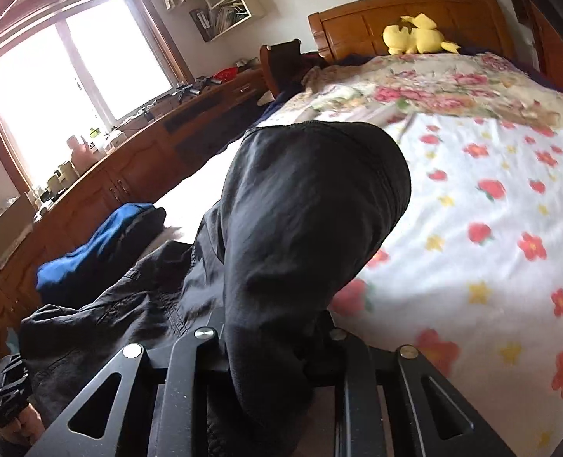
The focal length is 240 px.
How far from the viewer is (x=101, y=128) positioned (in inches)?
42.15

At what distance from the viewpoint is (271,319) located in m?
0.075

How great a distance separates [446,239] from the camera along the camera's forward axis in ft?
0.741

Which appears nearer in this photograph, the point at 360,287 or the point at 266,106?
the point at 360,287

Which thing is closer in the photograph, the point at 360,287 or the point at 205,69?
the point at 360,287

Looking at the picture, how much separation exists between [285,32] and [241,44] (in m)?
0.441

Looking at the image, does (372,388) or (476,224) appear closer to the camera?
(372,388)

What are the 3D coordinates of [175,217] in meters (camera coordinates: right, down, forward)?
(-0.242, -0.026, 0.511)

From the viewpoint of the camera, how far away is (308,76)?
1.173m

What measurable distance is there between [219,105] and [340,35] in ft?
3.186

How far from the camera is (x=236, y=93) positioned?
4.607ft

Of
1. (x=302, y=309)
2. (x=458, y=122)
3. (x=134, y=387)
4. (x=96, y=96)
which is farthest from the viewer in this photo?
(x=96, y=96)

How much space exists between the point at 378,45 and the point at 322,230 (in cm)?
168.4

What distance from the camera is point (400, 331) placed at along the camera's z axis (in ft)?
0.570

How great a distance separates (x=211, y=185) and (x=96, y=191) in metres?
0.698

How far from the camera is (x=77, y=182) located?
748mm

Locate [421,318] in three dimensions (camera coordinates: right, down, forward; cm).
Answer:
(12.5, 7.9, 17.5)

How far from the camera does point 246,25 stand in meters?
1.464

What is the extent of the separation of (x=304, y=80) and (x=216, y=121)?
0.575 m

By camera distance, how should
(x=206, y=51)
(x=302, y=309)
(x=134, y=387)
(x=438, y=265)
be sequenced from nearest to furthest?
(x=134, y=387) < (x=302, y=309) < (x=438, y=265) < (x=206, y=51)

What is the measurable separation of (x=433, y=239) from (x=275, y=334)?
0.785ft

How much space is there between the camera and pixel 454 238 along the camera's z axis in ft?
0.726

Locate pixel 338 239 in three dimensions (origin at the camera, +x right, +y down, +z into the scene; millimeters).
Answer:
(20, 4, 85)
